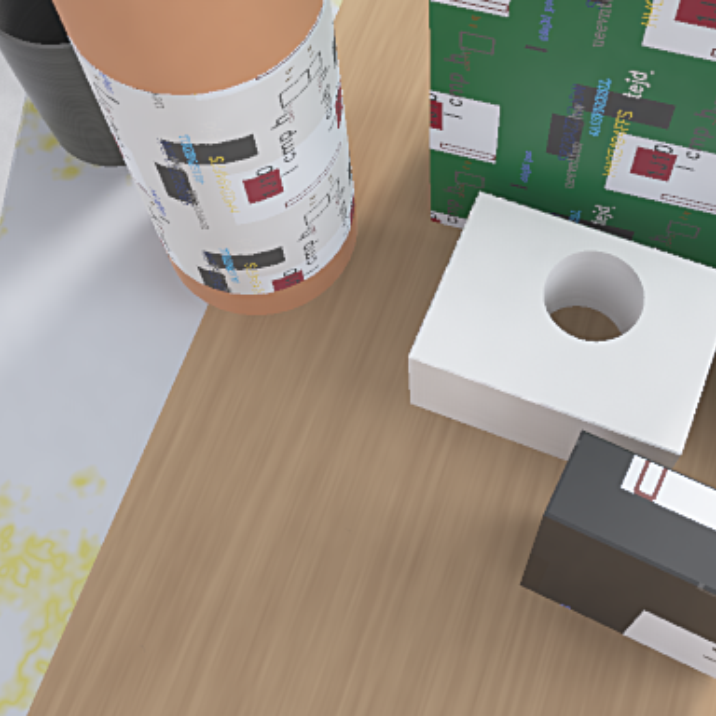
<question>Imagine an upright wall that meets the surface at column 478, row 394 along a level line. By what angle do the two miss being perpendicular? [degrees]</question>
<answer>Roughly 90 degrees</answer>
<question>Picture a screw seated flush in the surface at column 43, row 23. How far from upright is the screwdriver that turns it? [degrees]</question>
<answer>Roughly 87 degrees</answer>
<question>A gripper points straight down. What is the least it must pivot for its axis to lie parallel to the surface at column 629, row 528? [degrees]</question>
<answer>Roughly 90 degrees</answer>
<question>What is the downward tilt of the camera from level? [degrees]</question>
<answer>Roughly 67 degrees</answer>
